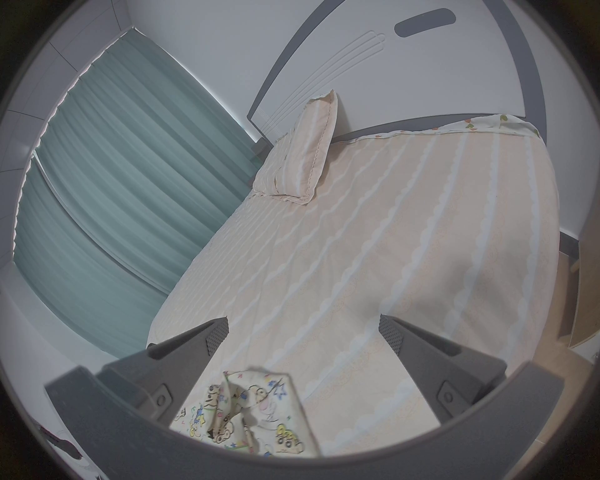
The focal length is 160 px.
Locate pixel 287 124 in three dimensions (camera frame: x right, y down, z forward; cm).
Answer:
(-6.5, -66.6, 80.8)

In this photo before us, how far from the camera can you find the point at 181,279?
112.8 centimetres

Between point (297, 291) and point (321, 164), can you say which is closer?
point (297, 291)

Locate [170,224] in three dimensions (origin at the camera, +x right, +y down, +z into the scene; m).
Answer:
(-1.188, -0.148, 1.250)

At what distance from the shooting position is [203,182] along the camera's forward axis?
4.297 ft

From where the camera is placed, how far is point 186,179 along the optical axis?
1.220 metres

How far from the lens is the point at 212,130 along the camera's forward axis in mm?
1210

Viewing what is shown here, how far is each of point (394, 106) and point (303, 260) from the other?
1.703 feet

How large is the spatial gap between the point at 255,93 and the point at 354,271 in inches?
45.43

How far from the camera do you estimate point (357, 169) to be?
1.374ft

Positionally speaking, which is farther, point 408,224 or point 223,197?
point 223,197

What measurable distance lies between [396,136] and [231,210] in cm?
147.0

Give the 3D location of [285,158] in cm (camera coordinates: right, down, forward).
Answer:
(-5.7, -33.8, 62.9)

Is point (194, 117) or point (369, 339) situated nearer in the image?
point (369, 339)

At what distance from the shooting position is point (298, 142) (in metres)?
0.525

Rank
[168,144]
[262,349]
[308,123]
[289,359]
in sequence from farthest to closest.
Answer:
[168,144], [308,123], [262,349], [289,359]

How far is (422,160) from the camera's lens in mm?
280

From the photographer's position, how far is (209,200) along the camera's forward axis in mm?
1378

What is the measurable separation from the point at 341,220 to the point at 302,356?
0.262 meters

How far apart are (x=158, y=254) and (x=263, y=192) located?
130.0 cm

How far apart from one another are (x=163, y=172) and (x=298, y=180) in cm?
138.1

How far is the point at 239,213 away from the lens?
1.039 m

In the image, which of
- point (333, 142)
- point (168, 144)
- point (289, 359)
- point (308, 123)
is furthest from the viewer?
point (168, 144)
